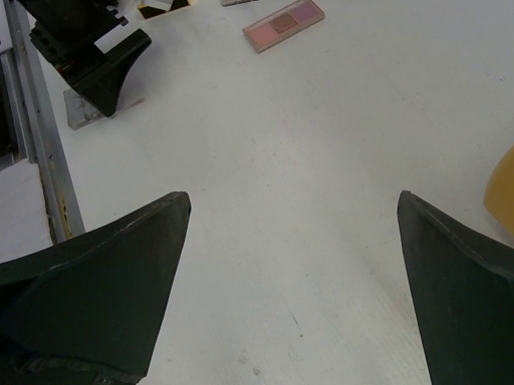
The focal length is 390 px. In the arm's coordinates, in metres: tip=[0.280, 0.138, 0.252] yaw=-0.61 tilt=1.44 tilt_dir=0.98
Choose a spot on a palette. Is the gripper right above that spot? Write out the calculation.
Palette: pixel (296, 17)
Where the gripper would land: (335, 316)
Error right in the image ≈ -0.041 m
Error up in the image ≈ 0.382 m
Image right, in the arm's axes = (cos(yaw), sin(yaw)) = (cos(-0.61), sin(-0.61)) = (0.820, -0.573)
Image up, in the arm's axes = (-sin(yaw), cos(yaw)) = (0.573, 0.820)
Move = error right · image right + error up · image up = -0.041 · (0.820, -0.573) + 0.382 · (0.573, 0.820) = (0.185, 0.337) m
Target = tip + move = (0.280, 0.138) + (0.185, 0.337) = (0.465, 0.475) m
Distance to move = √(0.185² + 0.337²) = 0.384 m
Lined up (within 0.02 m)? 0.384 ≥ 0.02, so no
